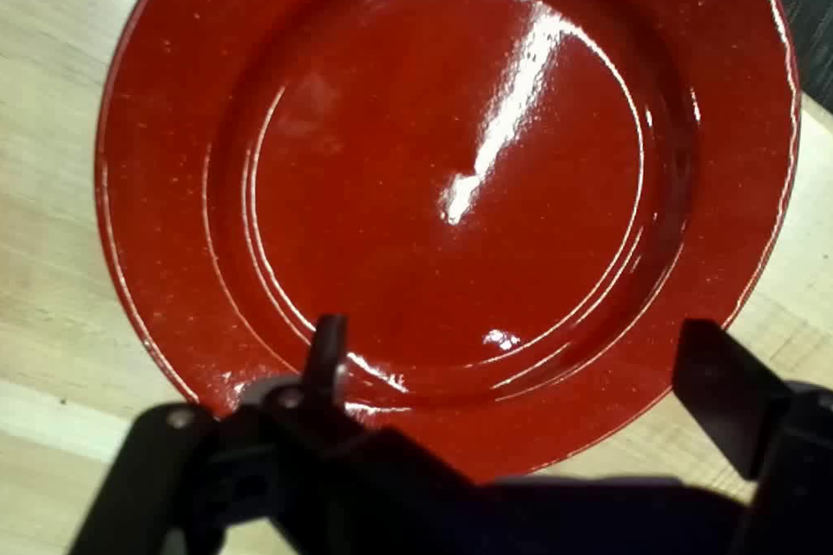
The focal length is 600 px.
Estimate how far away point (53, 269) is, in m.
0.228
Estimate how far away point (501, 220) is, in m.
0.238
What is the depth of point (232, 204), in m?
0.217
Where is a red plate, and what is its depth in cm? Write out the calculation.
Location: (445, 247)
Edges: (99, 228), (780, 228)
Span in pixels = 780 - 99 = 681 px
Actual span: about 24.6 cm
Distance from the camera = focal length * actual span / span in pixels = 600 * 24.6 / 681 = 21.7 cm
